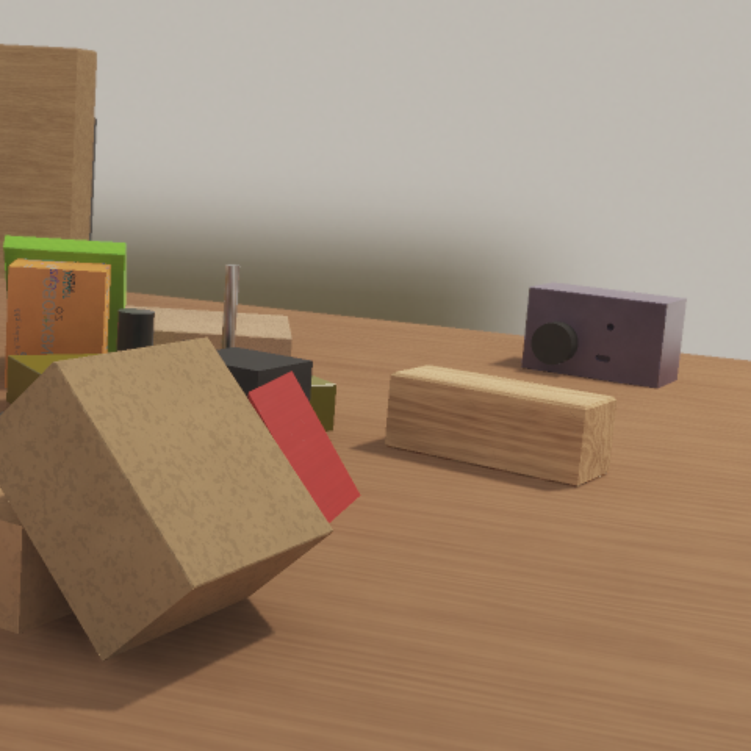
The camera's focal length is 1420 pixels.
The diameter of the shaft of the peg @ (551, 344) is 3.1 cm.
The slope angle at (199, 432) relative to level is 46 degrees.
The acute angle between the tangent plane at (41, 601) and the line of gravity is 0 degrees.
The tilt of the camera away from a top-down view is 80 degrees.
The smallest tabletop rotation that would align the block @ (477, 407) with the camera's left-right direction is 31 degrees.
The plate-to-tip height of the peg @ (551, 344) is 1.5 cm.
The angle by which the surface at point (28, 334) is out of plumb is 0 degrees.
